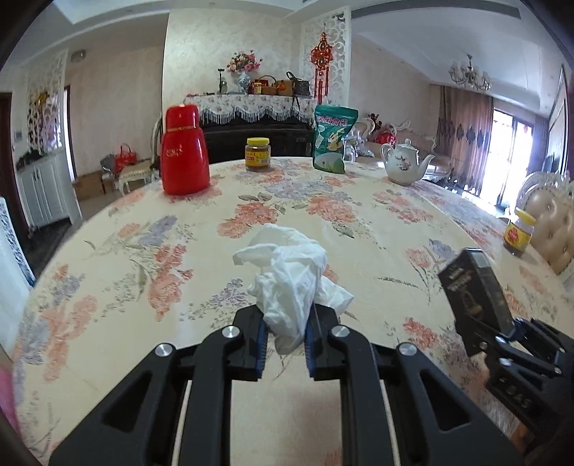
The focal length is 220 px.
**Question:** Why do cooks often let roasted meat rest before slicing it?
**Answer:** Resting helps the meat keep more of its juices when it is cut.

**Question:** From this vantage point, how far off is pixel (112, 291)? Answer in centimetres.
**Answer:** approx. 22.4 cm

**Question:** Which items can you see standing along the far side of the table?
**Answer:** Red flask, yellow-lidded jar, green bag, white teapot

**Question:** I need to know which is nearer the camera, pixel (449, 294) or the crumpled tissue near (291, 276).
**Answer:** the crumpled tissue near (291, 276)

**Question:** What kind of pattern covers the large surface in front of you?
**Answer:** It has a floral pattern with pinkish-orange and grey-blue flowers on a cream background.

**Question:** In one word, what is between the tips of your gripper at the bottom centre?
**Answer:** Tissue

**Question:** How far away from the viewer does the table near (108, 258) sit? Answer in centimetres.
**Answer:** approx. 28.0 cm

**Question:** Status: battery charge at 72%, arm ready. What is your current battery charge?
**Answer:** The battery charge is 72%.

**Question:** How far is pixel (129, 76) from me, looking through this camera? Answer in centimetres.
**Answer:** approx. 216.4 cm

